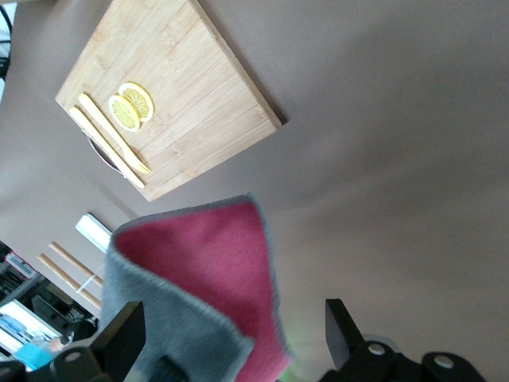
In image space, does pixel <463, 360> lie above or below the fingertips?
below
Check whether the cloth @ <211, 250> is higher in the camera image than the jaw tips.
yes
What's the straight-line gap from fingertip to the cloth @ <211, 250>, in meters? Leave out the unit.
0.107
